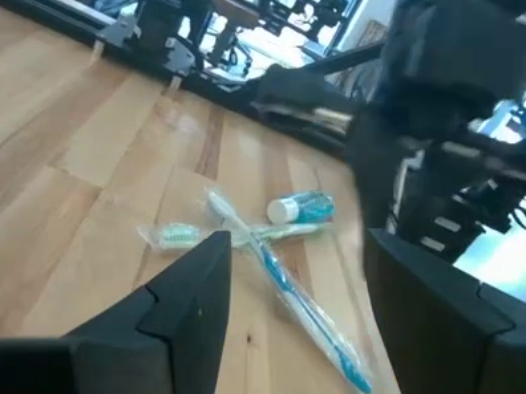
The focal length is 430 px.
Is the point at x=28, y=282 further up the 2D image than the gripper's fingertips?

No.

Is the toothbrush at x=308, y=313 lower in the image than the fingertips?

Yes.

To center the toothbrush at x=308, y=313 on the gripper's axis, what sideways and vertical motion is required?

The gripper should go 0.9 in right and 6.0 in down.

